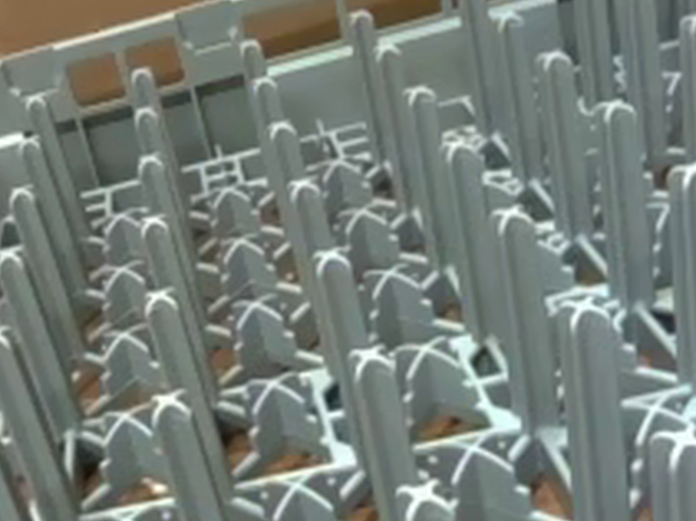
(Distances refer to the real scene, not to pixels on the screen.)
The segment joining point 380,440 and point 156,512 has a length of 10.2 centimeters.
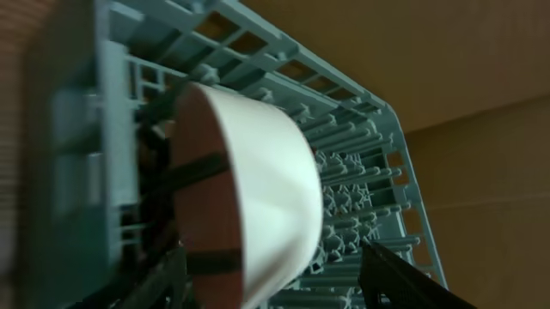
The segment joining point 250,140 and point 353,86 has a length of 24.7 centimeters.
